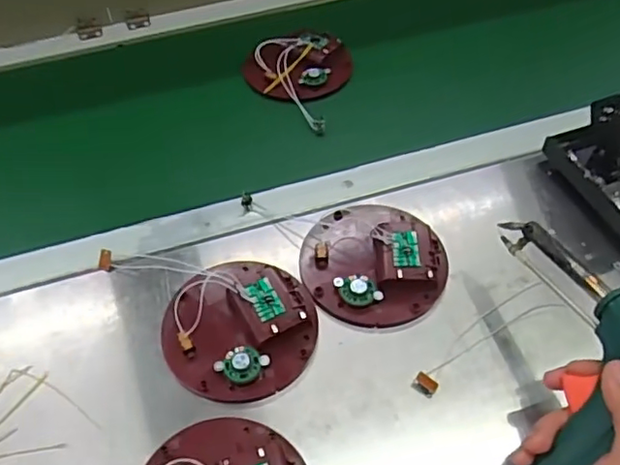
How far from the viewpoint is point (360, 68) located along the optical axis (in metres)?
1.183

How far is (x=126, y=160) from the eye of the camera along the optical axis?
3.970 ft

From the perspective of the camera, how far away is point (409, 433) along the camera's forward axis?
442mm

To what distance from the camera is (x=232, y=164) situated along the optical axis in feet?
4.074

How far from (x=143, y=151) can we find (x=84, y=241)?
0.710 meters

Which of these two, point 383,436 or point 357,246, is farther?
point 357,246

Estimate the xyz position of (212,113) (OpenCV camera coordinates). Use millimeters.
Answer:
(-195, -238, 1209)

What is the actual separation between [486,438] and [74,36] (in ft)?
2.180

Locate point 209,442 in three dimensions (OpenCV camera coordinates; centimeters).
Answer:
(-7.0, 14.6, 41.9)

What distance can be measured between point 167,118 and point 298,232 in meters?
0.737

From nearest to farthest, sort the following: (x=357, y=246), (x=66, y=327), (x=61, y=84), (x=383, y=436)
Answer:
(x=383, y=436)
(x=66, y=327)
(x=357, y=246)
(x=61, y=84)

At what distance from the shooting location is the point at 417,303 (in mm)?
493

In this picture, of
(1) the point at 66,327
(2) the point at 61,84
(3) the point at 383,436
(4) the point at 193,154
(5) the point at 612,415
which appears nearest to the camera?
(5) the point at 612,415

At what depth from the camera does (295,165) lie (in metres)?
1.259

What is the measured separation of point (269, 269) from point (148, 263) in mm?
110

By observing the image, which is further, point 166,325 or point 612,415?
point 166,325

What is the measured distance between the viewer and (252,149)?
1237 mm

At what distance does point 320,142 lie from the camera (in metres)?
1.256

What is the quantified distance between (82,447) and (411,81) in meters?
0.976

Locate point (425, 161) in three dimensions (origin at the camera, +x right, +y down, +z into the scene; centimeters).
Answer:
(11.9, -7.4, 63.5)

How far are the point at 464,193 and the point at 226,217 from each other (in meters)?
0.224

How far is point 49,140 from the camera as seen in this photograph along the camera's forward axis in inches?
43.42

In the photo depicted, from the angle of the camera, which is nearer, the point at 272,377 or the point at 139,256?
the point at 272,377
